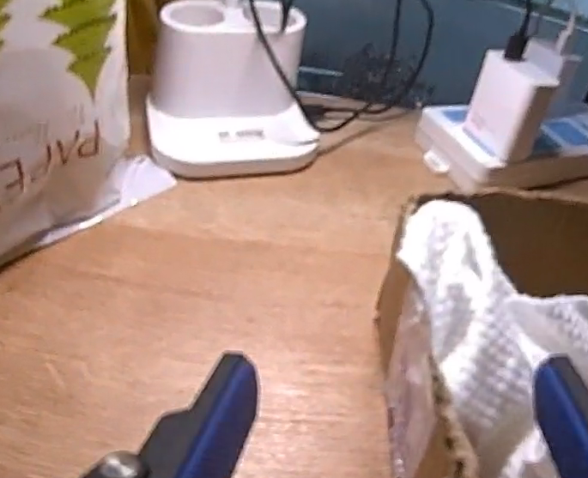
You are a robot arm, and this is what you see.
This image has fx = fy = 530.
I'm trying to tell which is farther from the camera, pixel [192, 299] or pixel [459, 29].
pixel [459, 29]
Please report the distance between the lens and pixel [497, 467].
15.1 cm
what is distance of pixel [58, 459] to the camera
16.7 cm
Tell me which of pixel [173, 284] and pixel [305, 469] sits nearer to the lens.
pixel [305, 469]
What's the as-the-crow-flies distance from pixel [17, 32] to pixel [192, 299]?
13.5 cm
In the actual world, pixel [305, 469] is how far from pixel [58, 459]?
9.1 cm
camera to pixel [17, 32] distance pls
16.6 cm
